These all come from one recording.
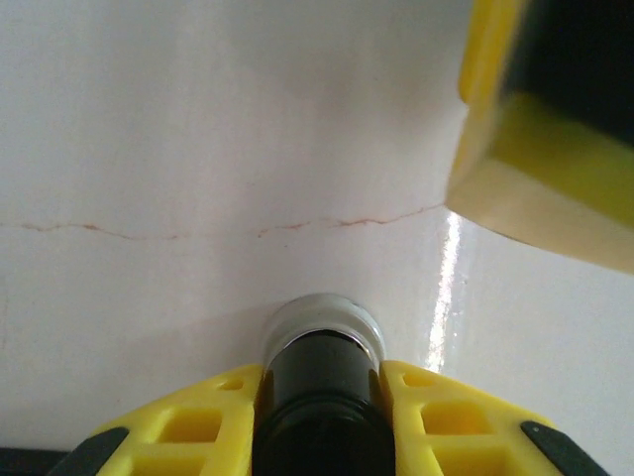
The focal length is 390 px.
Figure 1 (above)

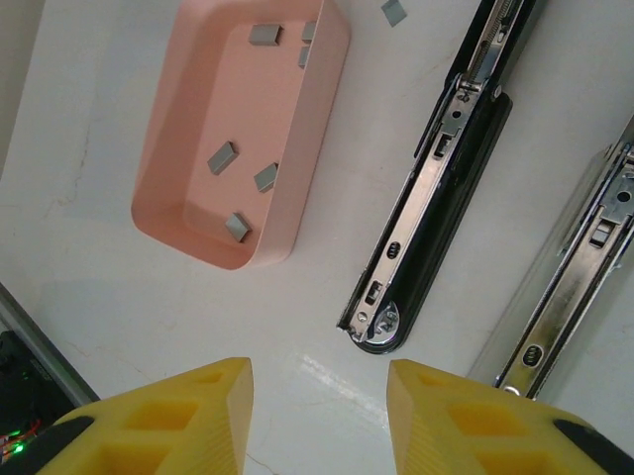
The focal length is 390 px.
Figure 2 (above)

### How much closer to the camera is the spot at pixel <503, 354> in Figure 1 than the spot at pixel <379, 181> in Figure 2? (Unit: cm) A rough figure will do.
11 cm

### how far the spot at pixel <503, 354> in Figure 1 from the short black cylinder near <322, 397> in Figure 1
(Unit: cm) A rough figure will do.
About 8 cm

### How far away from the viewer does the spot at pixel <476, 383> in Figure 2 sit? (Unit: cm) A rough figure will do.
About 8 cm

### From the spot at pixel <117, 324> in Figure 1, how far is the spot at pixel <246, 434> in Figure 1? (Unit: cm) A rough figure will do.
About 7 cm

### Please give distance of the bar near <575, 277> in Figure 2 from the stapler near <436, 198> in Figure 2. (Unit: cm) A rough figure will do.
About 7 cm

